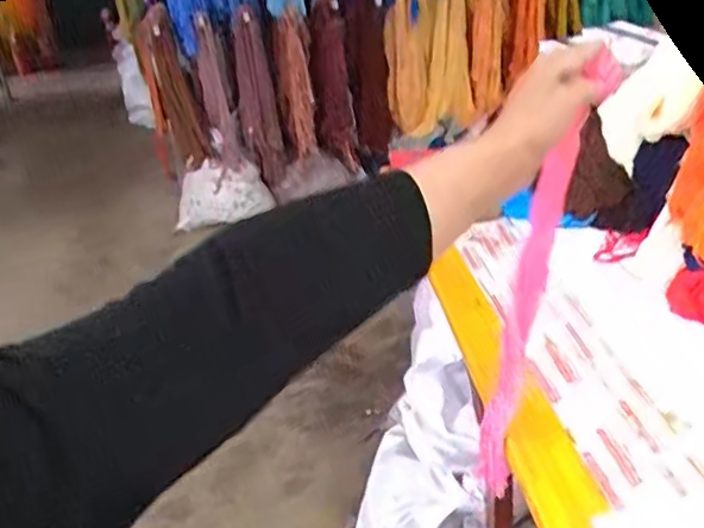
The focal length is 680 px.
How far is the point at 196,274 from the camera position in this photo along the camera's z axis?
0.362 metres

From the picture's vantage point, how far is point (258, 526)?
156.8 cm

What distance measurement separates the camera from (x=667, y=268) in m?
1.007

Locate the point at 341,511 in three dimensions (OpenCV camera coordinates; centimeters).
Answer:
(-2.4, 58.4, 159.9)

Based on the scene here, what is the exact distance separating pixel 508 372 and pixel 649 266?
437 millimetres

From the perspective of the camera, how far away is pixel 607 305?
93.1cm

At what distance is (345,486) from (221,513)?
0.292m

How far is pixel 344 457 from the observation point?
1648mm

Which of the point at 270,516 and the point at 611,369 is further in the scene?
the point at 270,516

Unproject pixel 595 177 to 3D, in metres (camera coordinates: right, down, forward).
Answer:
(0.426, -0.151, 1.190)

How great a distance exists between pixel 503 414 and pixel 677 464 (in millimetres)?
170

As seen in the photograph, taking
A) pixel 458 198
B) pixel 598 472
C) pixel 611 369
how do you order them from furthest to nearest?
pixel 611 369 → pixel 598 472 → pixel 458 198

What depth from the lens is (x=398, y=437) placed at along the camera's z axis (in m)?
1.393

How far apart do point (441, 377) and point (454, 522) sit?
24.3 centimetres

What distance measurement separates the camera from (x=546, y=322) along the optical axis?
89.2 cm

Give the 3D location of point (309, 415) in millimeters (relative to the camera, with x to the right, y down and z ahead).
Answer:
(-106, 382, 1713)

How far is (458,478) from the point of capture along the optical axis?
1.232m

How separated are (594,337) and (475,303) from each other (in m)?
0.164

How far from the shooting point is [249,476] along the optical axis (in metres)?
1.609

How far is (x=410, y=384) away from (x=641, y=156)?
0.551m

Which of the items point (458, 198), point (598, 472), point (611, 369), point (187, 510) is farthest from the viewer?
point (187, 510)

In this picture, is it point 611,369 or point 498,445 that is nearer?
point 498,445
